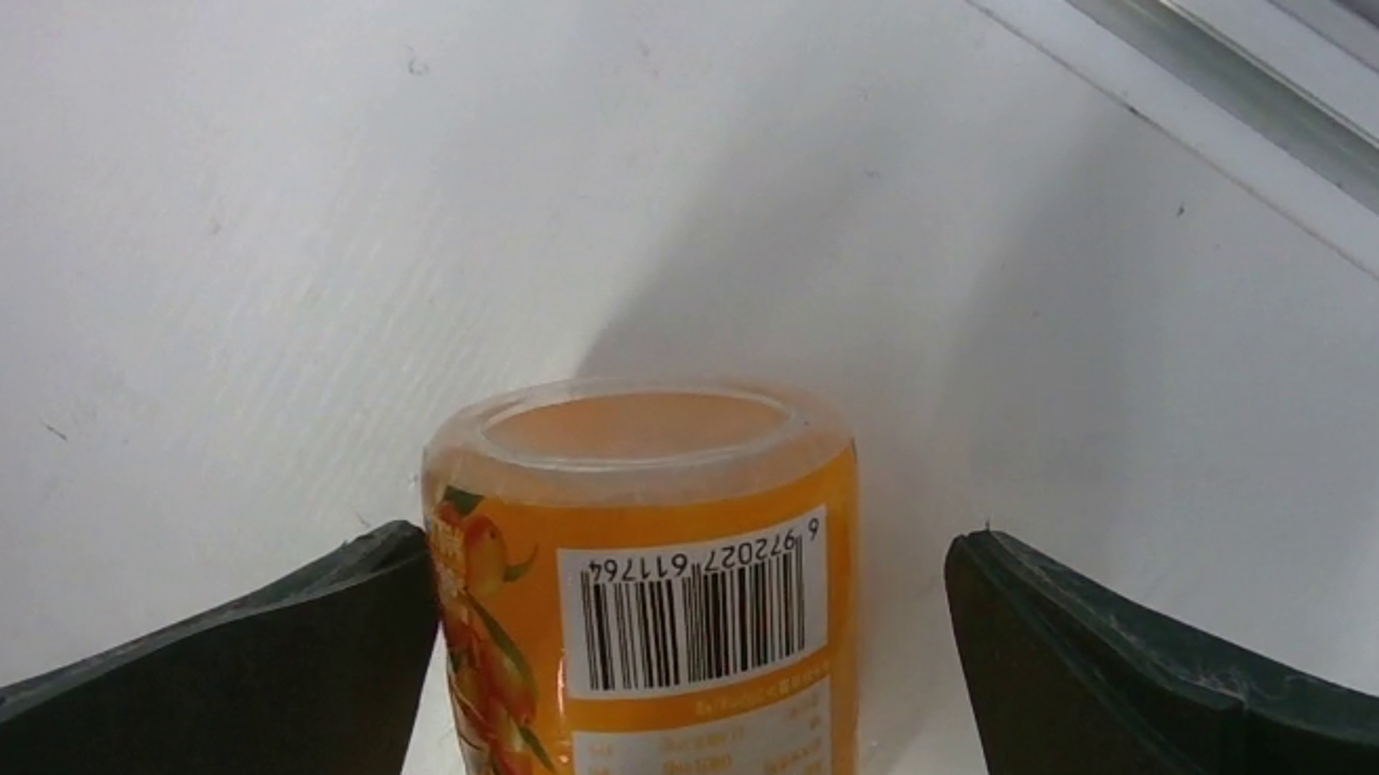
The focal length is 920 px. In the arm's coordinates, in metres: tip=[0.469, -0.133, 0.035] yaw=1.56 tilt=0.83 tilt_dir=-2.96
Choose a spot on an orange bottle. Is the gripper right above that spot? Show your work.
Orange bottle: pixel (641, 504)
Going straight down, the gripper lands at: (692, 542)
Offset right in the picture ≈ 0.003 m
Offset up in the picture ≈ 0.013 m
Picture right, in the arm's axes = (cos(yaw), sin(yaw)) = (cos(1.56), sin(1.56)) = (0.011, 1.000)
Picture up, in the arm's axes = (-sin(yaw), cos(yaw)) = (-1.000, 0.011)
Move = offset right × picture right + offset up × picture up = 0.003 × (0.011, 1.000) + 0.013 × (-1.000, 0.011) = (-0.013, 0.003) m
New position = tip + move = (0.469, -0.133) + (-0.013, 0.003) = (0.456, -0.130) m
Distance to move = √((-0.013)² + 0.003²) = 0.013 m
Lined up (within 0.02 m)? 0.013 < 0.02, so yes
